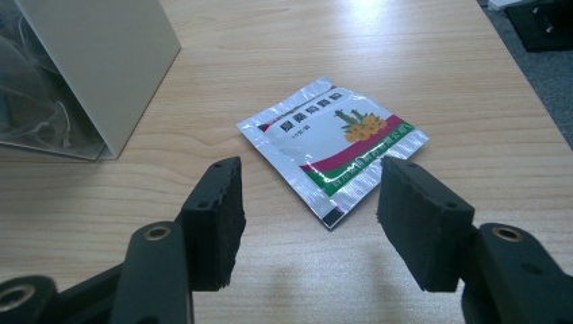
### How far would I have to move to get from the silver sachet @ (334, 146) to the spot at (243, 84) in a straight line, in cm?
9.5

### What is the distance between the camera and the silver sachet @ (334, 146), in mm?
157

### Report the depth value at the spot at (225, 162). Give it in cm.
9.5

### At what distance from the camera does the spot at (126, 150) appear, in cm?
19.4

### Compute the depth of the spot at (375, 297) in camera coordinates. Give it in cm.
12.0

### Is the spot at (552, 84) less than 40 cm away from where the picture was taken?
No.

